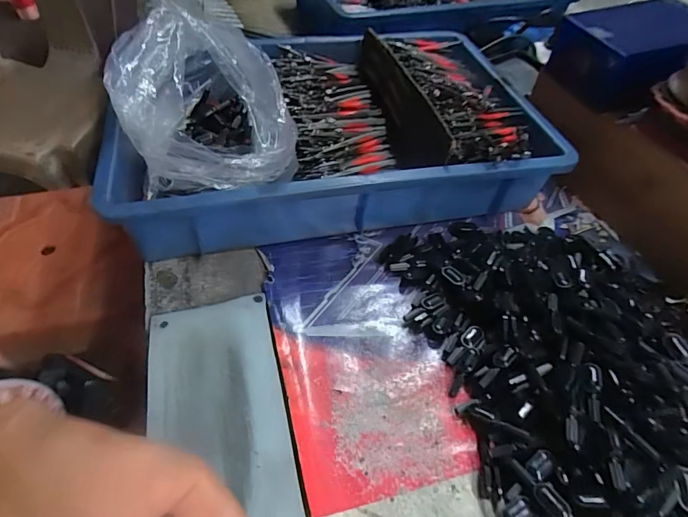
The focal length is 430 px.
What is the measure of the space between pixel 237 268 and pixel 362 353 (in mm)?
140

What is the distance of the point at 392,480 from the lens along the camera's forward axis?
0.953ft

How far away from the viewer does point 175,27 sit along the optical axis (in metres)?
0.428

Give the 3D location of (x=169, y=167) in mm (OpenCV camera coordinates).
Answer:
(-137, -71, 337)

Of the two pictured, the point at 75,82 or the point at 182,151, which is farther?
the point at 75,82

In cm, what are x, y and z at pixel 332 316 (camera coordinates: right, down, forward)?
(-1.0, 5.0, 37.2)

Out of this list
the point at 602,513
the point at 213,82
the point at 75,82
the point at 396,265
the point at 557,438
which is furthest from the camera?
the point at 75,82

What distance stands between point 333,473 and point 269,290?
0.159 meters

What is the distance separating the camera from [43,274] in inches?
24.10

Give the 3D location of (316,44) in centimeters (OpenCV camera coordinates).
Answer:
(-3.6, -27.4, 55.0)

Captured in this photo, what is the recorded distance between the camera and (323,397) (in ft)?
1.061

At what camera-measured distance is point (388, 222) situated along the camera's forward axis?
1.411 ft

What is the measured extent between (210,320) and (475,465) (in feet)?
0.749

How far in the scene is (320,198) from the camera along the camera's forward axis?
367mm

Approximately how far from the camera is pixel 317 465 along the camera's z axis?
0.955 ft

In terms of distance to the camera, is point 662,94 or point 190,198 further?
point 662,94

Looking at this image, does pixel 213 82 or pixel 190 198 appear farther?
pixel 213 82

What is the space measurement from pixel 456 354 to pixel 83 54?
119.7 cm

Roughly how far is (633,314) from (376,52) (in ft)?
1.321

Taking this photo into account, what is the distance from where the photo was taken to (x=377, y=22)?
609mm

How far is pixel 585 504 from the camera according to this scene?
0.259m

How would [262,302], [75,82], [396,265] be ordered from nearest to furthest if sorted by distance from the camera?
[262,302], [396,265], [75,82]

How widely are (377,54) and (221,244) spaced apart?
0.316m
